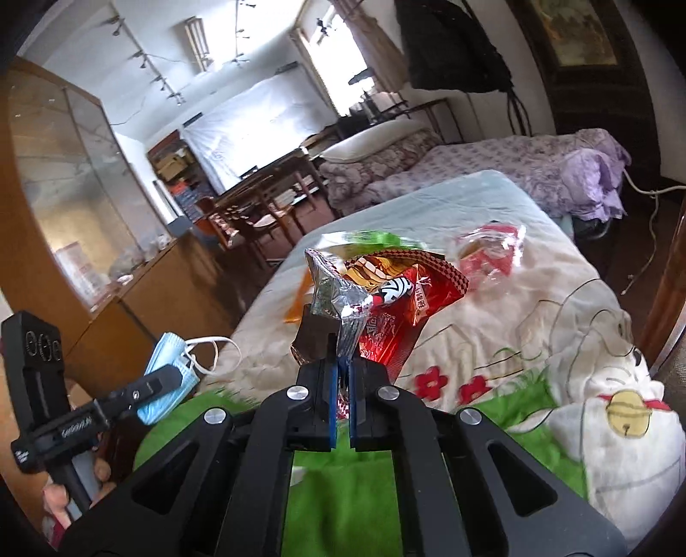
The distance between the lens and the spot at pixel column 437, row 101 is 1.55 m.
The distance of the spot at pixel column 527, row 305 from the spot at pixel column 197, row 262 is about 1.55 m.
Weighing the spot at pixel column 527, row 305 against the spot at pixel column 430, row 177 for camera distance, the nearer is the spot at pixel column 527, row 305.
The spot at pixel column 266, row 159 appears at a camera distance of 3.24 m.
Of the spot at pixel column 495, row 411 and the spot at pixel column 197, row 262, the one in front from the camera's view is the spot at pixel column 495, row 411.
The picture puts the spot at pixel column 399, row 337 at a depth of 0.14 m.
The distance separating the spot at pixel column 266, row 159 and the spot at pixel column 437, row 101 is roughly 2.44 m.
